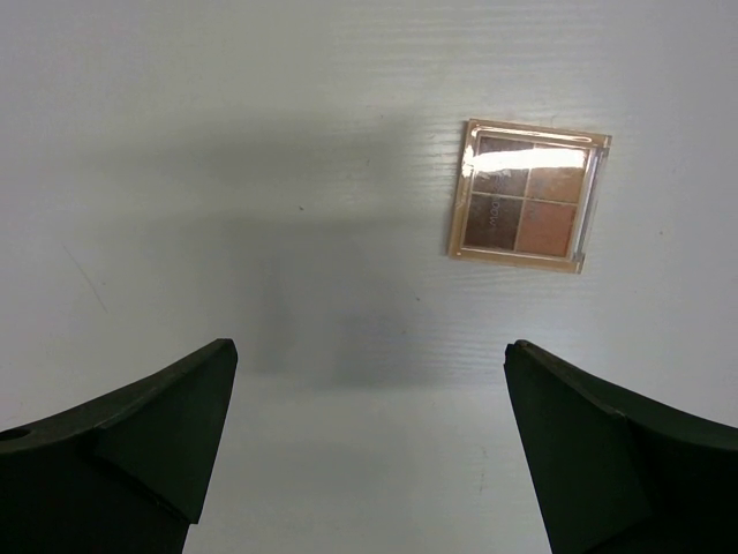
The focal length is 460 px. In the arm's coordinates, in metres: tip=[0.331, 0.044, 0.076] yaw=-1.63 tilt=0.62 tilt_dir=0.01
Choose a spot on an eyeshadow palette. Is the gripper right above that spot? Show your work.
Eyeshadow palette: pixel (524, 208)
Spot straight below the gripper: (380, 281)
Gap right in the picture ≈ 0.071 m
Gap up in the picture ≈ 0.039 m
Picture right, in the arm's axes = (cos(yaw), sin(yaw)) = (cos(-1.63), sin(-1.63)) = (-0.059, -0.998)
Picture up, in the arm's axes = (-sin(yaw), cos(yaw)) = (0.998, -0.059)
Move = gap right × picture right + gap up × picture up = 0.071 × (-0.059, -0.998) + 0.039 × (0.998, -0.059) = (0.035, -0.073) m
New position = tip + move = (0.331, 0.044) + (0.035, -0.073) = (0.366, -0.029) m
Distance to move = √(0.035² + (-0.073)²) = 0.081 m
Lined up (within 0.02 m)? 0.081 ≥ 0.02, so no
